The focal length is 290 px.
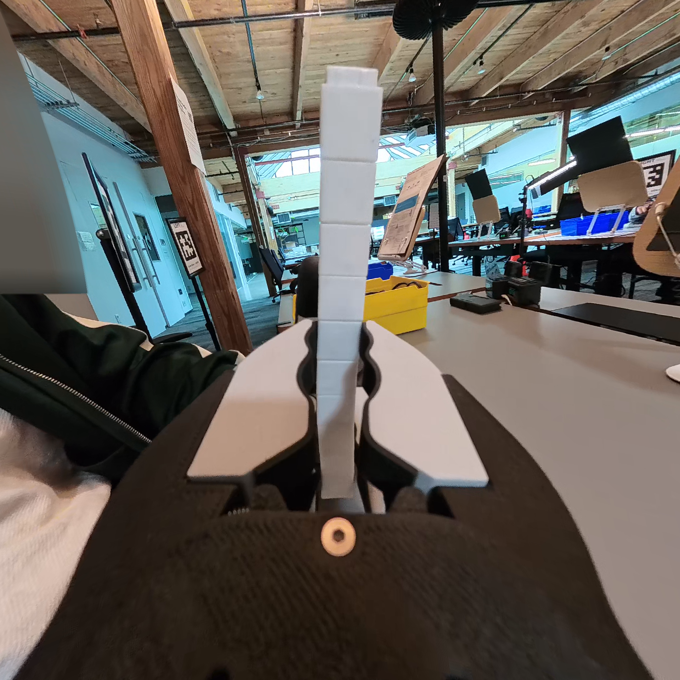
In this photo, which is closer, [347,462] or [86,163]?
[347,462]

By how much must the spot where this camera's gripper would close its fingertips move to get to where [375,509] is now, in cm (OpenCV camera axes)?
(2.8, 13.9, 7.6)

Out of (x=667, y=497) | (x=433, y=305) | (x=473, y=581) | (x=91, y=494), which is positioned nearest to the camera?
(x=473, y=581)

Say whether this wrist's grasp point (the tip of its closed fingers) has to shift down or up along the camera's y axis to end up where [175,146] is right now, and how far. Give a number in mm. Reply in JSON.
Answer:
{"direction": "up", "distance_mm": 1053}

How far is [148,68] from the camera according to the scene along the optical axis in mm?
1454

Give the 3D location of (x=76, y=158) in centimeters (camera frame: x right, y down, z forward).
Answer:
(-324.5, -222.9, 351.1)

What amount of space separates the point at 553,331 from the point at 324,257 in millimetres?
564

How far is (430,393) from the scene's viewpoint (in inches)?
3.48

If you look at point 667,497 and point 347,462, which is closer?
point 347,462

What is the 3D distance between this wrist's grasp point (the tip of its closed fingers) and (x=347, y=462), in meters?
0.073

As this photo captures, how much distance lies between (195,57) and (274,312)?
3.154 metres

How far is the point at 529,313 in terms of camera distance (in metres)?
0.621

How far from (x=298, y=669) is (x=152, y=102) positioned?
2181mm

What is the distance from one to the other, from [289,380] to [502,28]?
626.1cm

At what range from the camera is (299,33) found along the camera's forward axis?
129.03 inches

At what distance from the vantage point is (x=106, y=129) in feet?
12.791

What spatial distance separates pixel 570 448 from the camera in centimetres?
26.5

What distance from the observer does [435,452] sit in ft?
0.231

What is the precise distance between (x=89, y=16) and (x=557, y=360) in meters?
4.705

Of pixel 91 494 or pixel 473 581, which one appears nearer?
pixel 473 581

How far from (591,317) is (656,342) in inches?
5.17

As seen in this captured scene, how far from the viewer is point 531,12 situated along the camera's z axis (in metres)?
3.772

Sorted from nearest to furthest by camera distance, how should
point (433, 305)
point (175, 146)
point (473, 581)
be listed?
point (473, 581)
point (433, 305)
point (175, 146)

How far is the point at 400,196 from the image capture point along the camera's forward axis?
4.724 feet

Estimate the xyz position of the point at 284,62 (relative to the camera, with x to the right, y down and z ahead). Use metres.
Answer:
(-0.758, -3.766, 3.877)

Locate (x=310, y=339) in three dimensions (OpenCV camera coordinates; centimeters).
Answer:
(-1.2, 0.0, 11.6)

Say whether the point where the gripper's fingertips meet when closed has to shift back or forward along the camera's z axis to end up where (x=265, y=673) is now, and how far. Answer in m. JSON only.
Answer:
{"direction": "back", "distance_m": 0.108}
